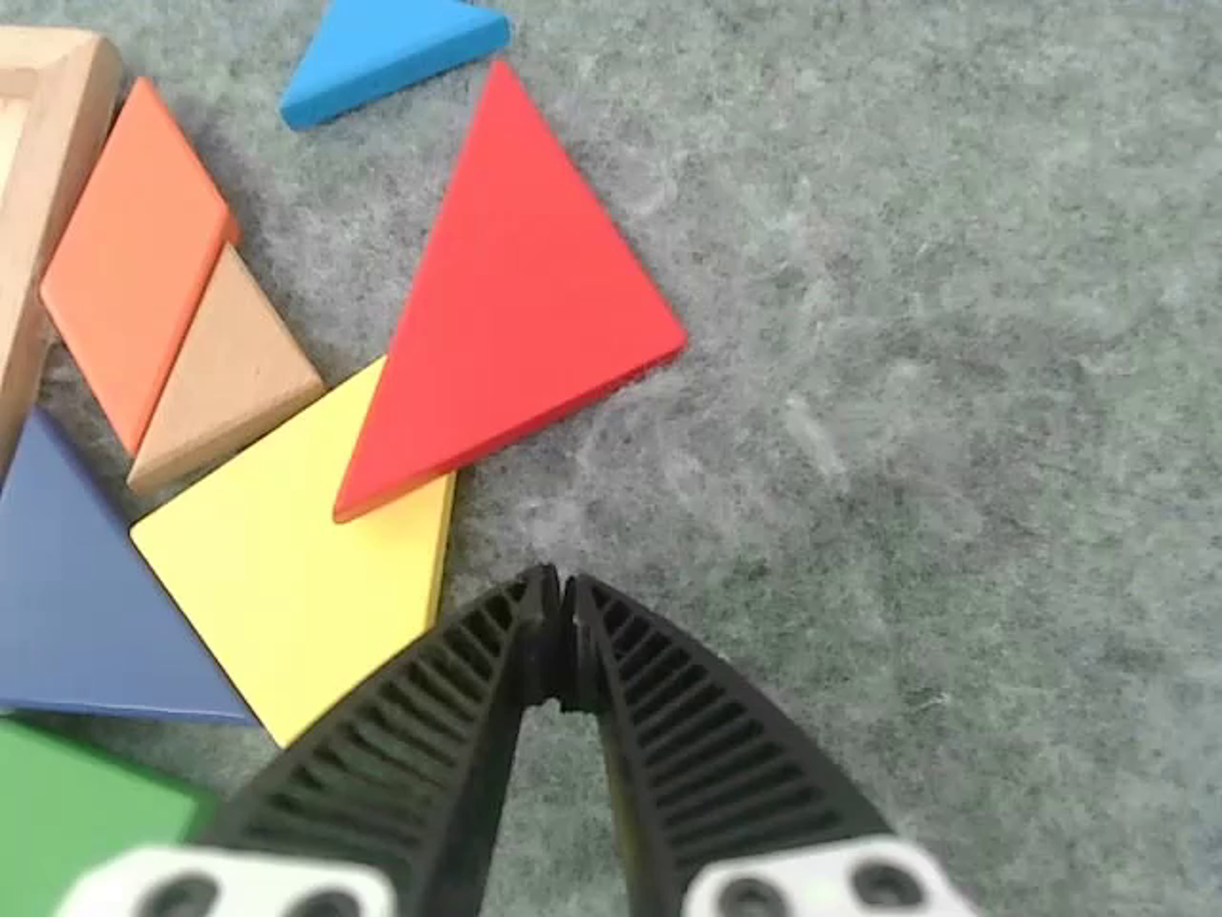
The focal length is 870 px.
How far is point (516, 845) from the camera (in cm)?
13.5
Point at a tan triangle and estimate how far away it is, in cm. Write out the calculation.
Location: (243, 377)
Endpoints: (175, 365), (291, 414)
Apparent size = sqrt((291 - 175)**2 + (414 - 365)**2) = 126 px
Physical size ~ 2.1 cm
Distance = focal length * physical size / apparent size = 870 * 2.1 / 126 = 14.5 cm
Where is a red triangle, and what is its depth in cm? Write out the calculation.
Location: (531, 314)
Endpoints: (413, 289), (641, 372)
Apparent size = sqrt((641 - 413)**2 + (372 - 289)**2) = 243 px
Physical size ~ 4.2 cm
Distance = focal length * physical size / apparent size = 870 * 4.2 / 243 = 15.0 cm
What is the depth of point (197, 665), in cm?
13.5
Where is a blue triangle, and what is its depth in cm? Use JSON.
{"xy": [96, 640], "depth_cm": 13.5}
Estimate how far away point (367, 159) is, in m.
0.174
